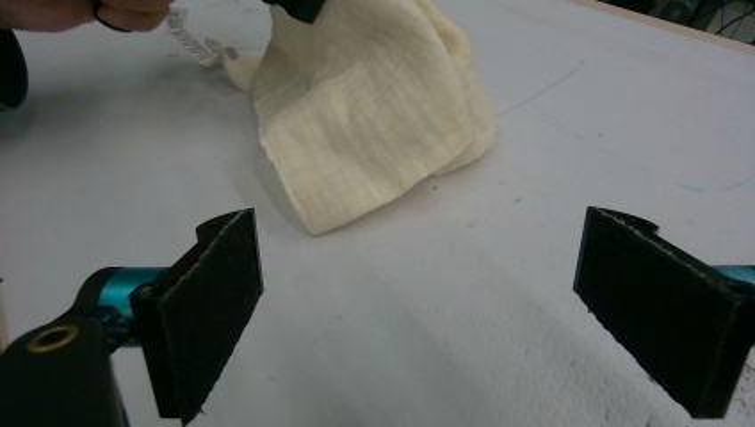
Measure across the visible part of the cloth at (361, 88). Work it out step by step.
Actual size ≈ 12.6 cm
Edge pixels: (260, 140), (465, 37)
Size in pixels = sqrt((465 - 260)^2 + (140 - 37)^2) = 229 px
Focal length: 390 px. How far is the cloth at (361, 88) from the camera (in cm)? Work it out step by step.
Distance = focal length * actual size / size in pixels = 390 * 12.6 / 229 = 21.5 cm
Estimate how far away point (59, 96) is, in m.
0.291
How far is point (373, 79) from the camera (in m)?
0.204
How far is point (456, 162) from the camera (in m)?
0.219
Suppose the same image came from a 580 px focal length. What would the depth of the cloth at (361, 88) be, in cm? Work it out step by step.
Distance = focal length * actual size / size in pixels = 580 * 12.6 / 229 = 31.9 cm
